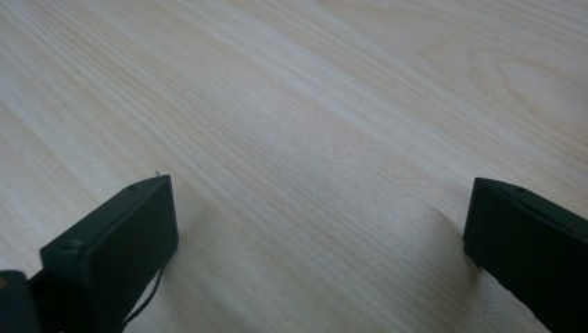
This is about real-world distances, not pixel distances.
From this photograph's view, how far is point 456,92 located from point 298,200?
83 millimetres

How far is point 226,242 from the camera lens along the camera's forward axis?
0.326 ft

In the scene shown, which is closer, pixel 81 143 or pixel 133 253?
pixel 133 253

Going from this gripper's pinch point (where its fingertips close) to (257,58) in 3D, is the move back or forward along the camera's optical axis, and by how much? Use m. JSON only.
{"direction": "forward", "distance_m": 0.024}

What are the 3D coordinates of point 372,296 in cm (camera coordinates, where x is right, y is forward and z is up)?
(2.4, 9.2, -4.0)

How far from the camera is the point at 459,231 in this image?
101 mm

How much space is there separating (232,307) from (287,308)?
1.7 cm

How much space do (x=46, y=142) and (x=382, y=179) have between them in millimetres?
130

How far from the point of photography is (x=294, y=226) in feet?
0.333

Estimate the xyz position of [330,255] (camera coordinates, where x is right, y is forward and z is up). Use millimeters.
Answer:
(12, 97, -29)

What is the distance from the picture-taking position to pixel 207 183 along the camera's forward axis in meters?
0.109

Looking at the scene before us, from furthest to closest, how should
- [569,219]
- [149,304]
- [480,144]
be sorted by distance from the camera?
[480,144], [149,304], [569,219]

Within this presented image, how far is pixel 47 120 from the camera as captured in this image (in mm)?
122

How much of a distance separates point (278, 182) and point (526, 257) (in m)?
0.073

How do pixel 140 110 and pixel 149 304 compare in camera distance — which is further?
pixel 140 110

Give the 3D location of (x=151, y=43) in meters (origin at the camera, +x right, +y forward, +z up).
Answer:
(-0.067, 0.141, 0.058)

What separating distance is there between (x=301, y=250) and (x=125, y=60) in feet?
0.380

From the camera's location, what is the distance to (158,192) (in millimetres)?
74

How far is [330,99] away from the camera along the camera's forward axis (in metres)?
0.125

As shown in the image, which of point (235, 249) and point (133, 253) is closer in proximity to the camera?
point (133, 253)

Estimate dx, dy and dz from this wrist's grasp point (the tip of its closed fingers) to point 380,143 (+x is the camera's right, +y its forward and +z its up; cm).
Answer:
(2.5, 0.3, 1.5)

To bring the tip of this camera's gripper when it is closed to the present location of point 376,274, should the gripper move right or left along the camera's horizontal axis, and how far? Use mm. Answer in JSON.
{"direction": "right", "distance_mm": 17}

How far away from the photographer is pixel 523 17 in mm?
148

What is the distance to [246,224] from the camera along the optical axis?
10.2 cm

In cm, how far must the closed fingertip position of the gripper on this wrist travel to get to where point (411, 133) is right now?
4.2

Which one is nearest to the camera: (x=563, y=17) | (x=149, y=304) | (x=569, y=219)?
(x=569, y=219)

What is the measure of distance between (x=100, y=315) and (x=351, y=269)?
0.221ft
